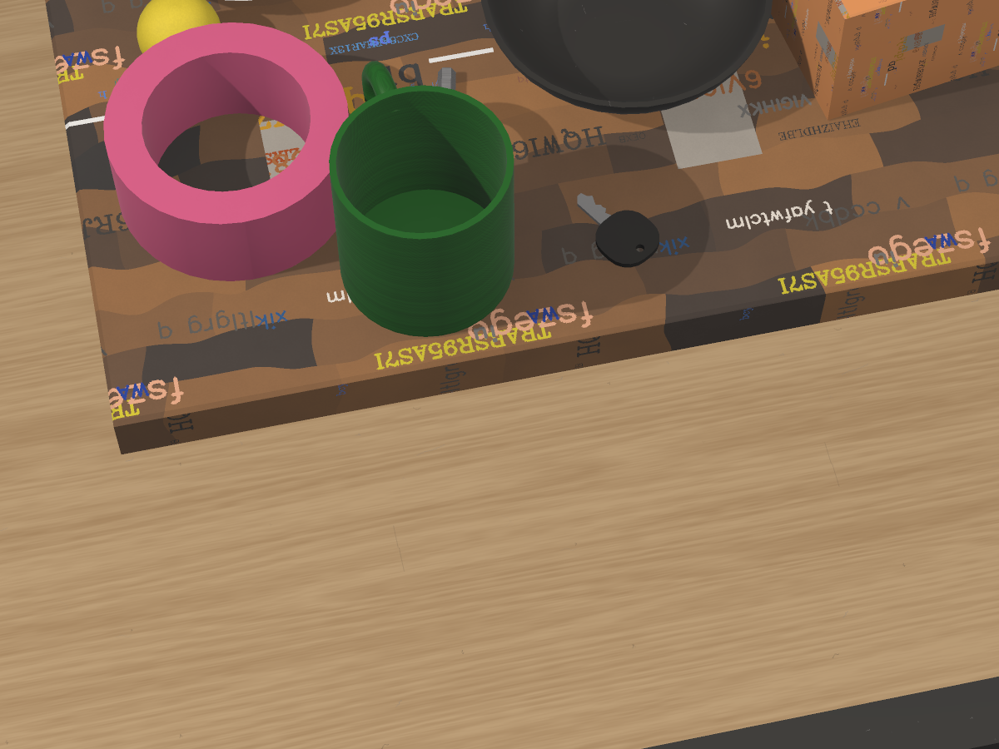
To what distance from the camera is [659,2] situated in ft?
4.261

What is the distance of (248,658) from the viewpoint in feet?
6.956

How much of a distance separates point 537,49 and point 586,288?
0.130m

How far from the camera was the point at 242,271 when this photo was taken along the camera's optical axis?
122.1cm

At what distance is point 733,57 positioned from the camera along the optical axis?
1.262 meters

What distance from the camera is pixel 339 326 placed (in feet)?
3.986

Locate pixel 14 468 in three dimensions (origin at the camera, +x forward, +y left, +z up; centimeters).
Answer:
(220.5, 39.6, -7.7)

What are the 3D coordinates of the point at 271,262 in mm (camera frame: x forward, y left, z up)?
(1220, 103, 51)

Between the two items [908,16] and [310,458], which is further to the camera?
[310,458]

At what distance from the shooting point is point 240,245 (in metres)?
1.202

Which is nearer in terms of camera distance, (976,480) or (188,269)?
(188,269)

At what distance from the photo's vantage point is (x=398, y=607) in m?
2.141

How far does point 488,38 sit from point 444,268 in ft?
0.573

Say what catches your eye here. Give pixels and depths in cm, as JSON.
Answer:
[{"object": "key", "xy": [621, 234], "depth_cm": 123.5}]

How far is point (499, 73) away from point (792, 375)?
39.38 inches

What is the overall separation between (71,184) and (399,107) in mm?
1202

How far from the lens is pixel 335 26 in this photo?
1.298m

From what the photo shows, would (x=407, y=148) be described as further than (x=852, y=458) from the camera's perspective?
No
